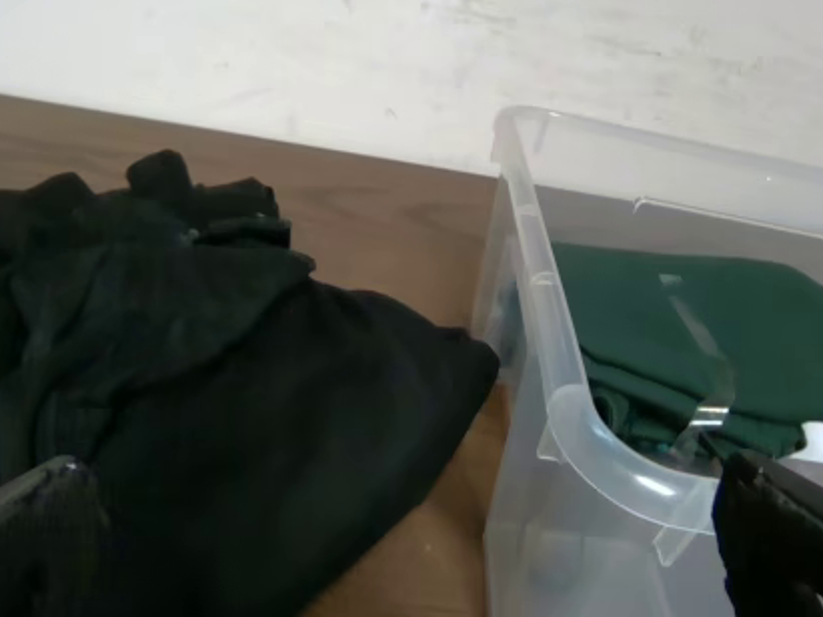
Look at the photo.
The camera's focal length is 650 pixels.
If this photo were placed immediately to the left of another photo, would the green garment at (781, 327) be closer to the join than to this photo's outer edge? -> yes
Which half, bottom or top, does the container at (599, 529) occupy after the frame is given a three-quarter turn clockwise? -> top
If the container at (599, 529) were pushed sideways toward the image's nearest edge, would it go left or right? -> right
